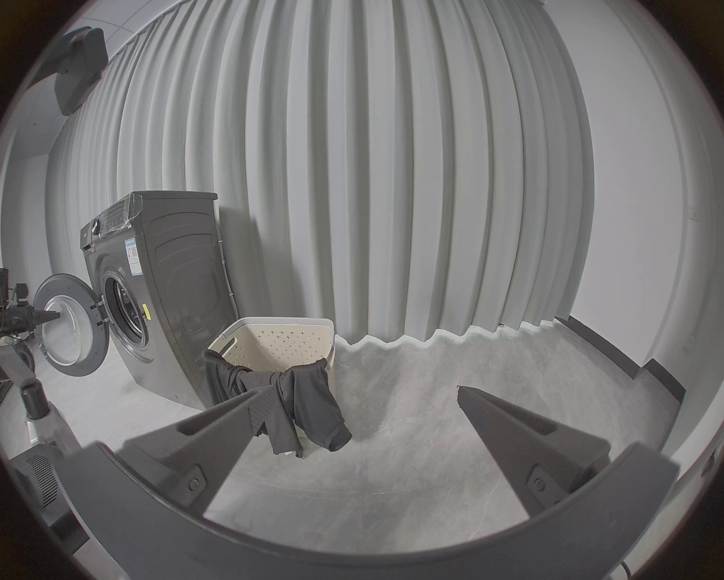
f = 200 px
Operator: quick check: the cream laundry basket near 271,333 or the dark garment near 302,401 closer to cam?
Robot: The dark garment
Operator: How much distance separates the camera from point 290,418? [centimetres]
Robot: 45.0 cm
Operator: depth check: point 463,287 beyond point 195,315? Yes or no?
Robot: Yes
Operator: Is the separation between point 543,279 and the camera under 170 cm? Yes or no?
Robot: Yes
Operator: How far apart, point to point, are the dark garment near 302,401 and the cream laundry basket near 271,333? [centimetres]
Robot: 35.0 cm
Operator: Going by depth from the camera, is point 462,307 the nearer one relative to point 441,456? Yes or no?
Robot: No
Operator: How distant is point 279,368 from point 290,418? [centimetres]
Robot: 34.8 cm
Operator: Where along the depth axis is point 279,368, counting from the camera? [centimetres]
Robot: 75.9 cm
